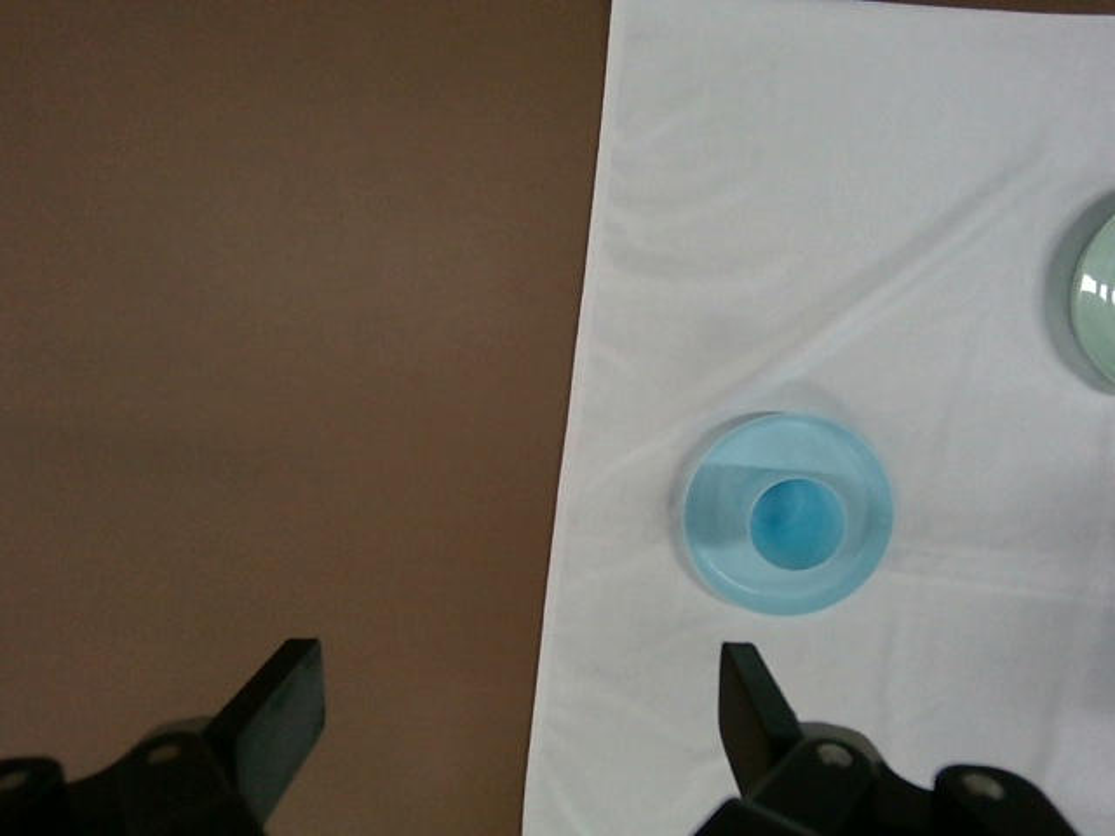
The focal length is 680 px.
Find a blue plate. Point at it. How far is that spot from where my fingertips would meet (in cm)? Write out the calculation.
Where the fingertips would meet: at (520, 680), depth ≈ 16.4 cm
Blue plate: at (788, 500), depth ≈ 59.7 cm
Forward = object depth − fingertip depth = 59.7 − 16.4 = 43.3 cm
Right of the fingertips ≈ 21.0 cm
Down from the fingertips ≈ 0.4 cm
Total distance = √(forward² + right² + down²) = √(43.3² + 21.0² + 0.4²) = 48.1 cm
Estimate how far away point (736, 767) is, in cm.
13.5
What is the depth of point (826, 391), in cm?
59.3
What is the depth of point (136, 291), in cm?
60.8
